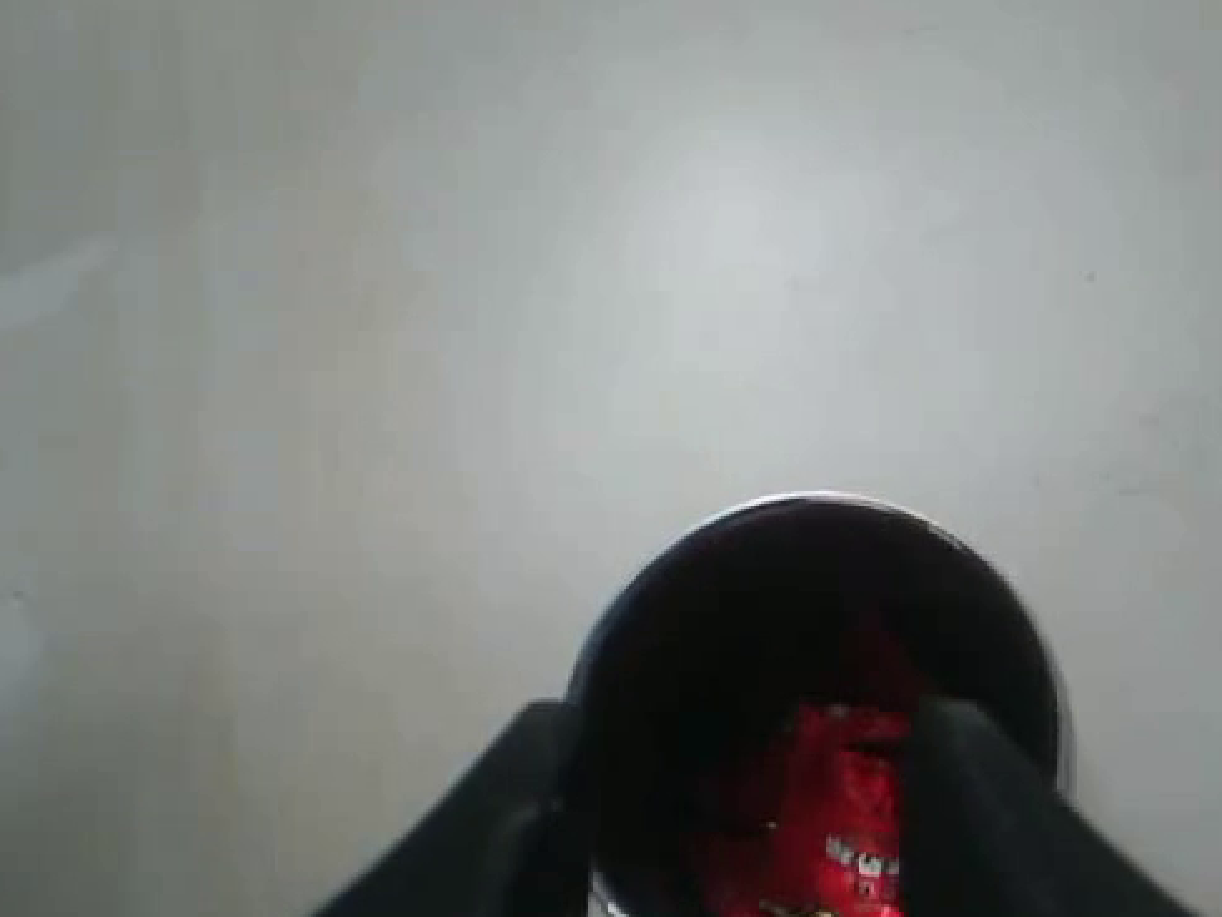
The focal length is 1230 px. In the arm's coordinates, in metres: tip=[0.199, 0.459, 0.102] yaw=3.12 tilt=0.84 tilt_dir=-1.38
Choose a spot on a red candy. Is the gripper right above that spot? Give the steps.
Red candy: pixel (822, 875)
Spot straight below the gripper: (849, 879)
Error right in the picture: about -0.004 m
Error up in the picture: about 0.001 m
Picture right, in the arm's axes = (cos(yaw), sin(yaw)) = (cos(3.12), sin(3.12)) = (-1.000, 0.022)
Picture up, in the arm's axes = (-sin(yaw), cos(yaw)) = (-0.022, -1.000)
Move = error right * picture right + error up * picture up = -0.004 * (-1.000, 0.022) + 0.001 * (-0.022, -1.000) = (0.004, -0.001) m
Goal = tip + move = (0.199, 0.459) + (0.004, -0.001) = (0.203, 0.458) m
Distance to move = sqrt(0.004^2 + (-0.001)^2) = 0.004 m
Lined up (within 0.02 m)? 0.004 < 0.02, so yes
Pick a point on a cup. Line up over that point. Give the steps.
Cup: pixel (810, 512)
Spot straight below the gripper: (849, 879)
Error right in the picture: about -0.001 m
Error up in the picture: about 0.047 m
Picture right, in the arm's axes = (cos(yaw), sin(yaw)) = (cos(3.12), sin(3.12)) = (-1.000, 0.022)
Picture up, in the arm's axes = (-sin(yaw), cos(yaw)) = (-0.022, -1.000)
Move = error right * picture right + error up * picture up = -0.001 * (-1.000, 0.022) + 0.047 * (-0.022, -1.000) = (0.000, -0.047) m
Goal = tip + move = (0.199, 0.459) + (0.000, -0.047) = (0.199, 0.412) m
Distance to move = sqrt(0.000^2 + (-0.047)^2) = 0.047 m
Lined up already (within 0.02 m)? 0.047 >= 0.02, so no
